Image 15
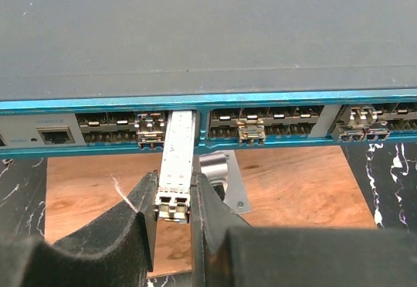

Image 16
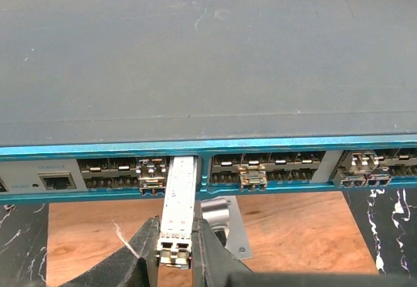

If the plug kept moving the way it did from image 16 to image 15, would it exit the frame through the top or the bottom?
The top.
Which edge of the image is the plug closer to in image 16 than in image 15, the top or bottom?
Bottom.
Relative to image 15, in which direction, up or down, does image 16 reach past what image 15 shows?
Up.
